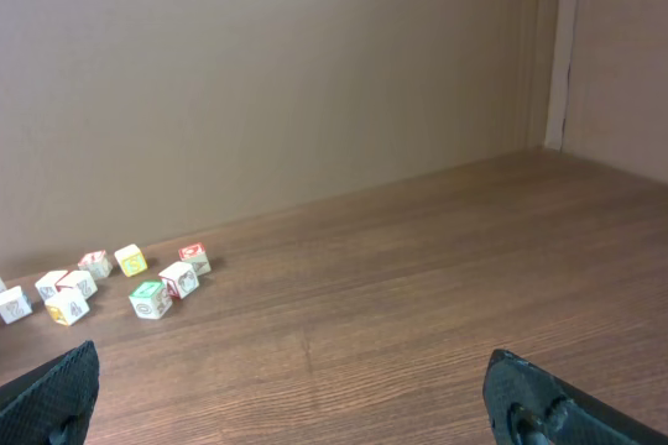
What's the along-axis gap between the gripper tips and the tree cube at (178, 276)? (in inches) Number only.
12.5
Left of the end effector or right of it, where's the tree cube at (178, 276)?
left
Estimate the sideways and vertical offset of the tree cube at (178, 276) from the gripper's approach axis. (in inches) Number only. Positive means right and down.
[-5.2, 6.9]
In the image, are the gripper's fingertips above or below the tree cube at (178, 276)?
below
